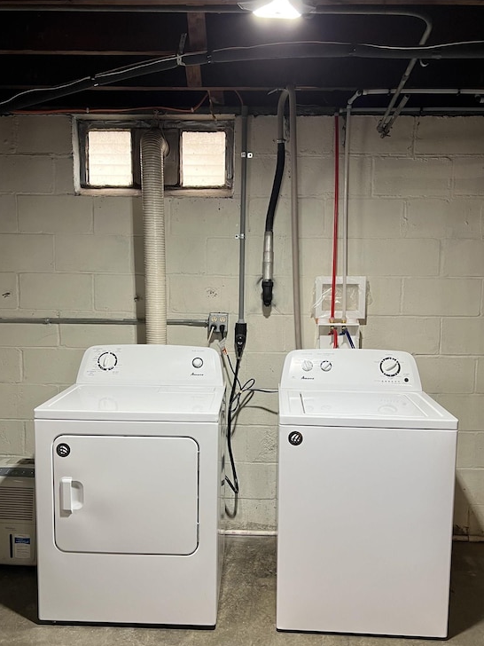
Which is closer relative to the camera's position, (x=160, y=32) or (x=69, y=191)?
(x=160, y=32)

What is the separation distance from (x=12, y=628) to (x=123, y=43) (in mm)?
2192

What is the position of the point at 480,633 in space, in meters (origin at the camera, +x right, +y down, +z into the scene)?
(0.85, 1.11, 2.05)

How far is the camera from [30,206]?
274cm

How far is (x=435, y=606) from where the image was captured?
1.97m

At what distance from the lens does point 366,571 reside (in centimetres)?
198

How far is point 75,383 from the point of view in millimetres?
2595

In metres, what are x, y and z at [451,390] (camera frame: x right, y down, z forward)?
(1.00, 0.32, 2.75)

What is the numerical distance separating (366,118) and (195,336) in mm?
1285

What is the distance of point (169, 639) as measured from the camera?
198 centimetres

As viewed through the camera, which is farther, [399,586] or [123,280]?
[123,280]

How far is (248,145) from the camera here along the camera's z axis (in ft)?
8.93

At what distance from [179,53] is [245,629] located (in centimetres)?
206

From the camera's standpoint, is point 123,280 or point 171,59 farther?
point 123,280

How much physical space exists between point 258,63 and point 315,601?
6.99 feet

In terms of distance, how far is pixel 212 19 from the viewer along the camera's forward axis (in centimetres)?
219

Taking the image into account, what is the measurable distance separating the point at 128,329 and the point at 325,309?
3.11 ft

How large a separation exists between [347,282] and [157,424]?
121 centimetres

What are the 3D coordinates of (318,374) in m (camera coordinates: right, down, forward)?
(0.33, 0.23, 2.51)

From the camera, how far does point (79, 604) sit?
2.03 meters

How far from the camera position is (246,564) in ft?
8.30
